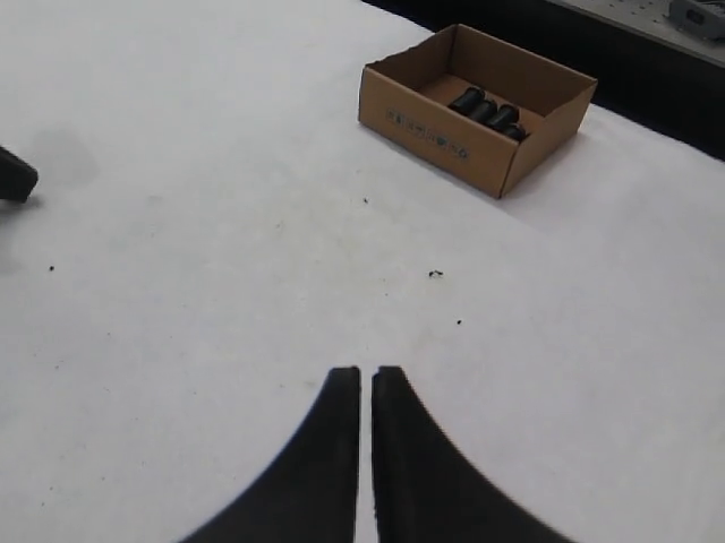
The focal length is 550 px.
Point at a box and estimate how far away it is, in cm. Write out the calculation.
Position in the image: (431, 129)
Endpoints: (368, 64), (563, 145)
Size in pixels = √((563 − 368)² + (145 − 64)²) = 211 px
Physical size ≈ 18.7 cm
Depth = focal length × physical size / size in pixels = 550 × 18.7 / 211 = 48.7 cm
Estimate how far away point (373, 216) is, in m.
0.41
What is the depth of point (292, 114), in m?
0.50
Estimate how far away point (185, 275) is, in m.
0.35
